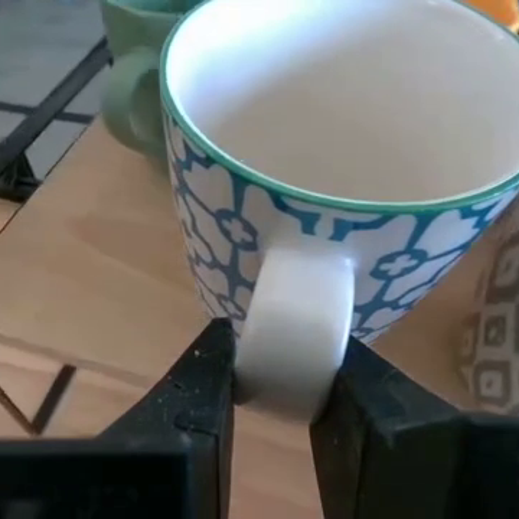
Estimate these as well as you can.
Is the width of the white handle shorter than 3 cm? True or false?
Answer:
True
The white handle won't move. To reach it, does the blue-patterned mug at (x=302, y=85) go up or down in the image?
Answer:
Down
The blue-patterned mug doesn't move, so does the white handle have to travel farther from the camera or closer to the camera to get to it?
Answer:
Farther
